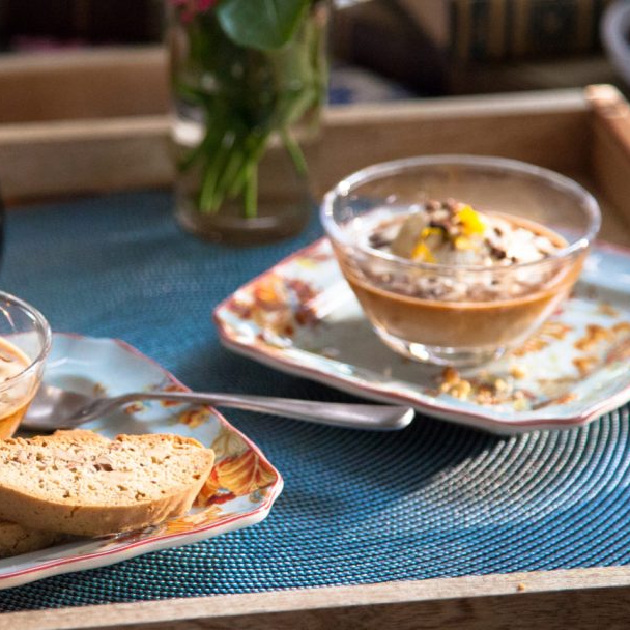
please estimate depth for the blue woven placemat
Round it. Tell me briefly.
It's roughly 30 inches from the lens.
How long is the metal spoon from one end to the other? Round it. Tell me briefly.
Around 5 inches long.
